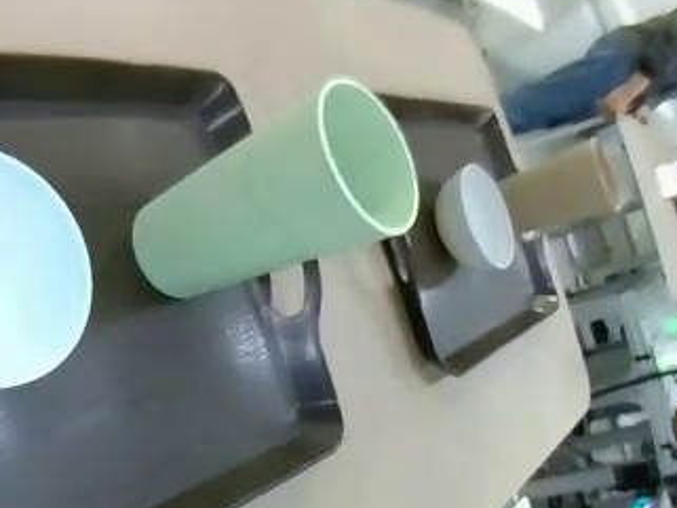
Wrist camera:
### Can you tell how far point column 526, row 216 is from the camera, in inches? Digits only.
37

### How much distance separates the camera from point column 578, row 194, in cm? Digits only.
90

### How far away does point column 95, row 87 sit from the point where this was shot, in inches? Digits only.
20

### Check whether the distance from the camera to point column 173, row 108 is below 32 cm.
No

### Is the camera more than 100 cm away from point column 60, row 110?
No

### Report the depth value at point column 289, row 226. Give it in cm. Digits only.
41

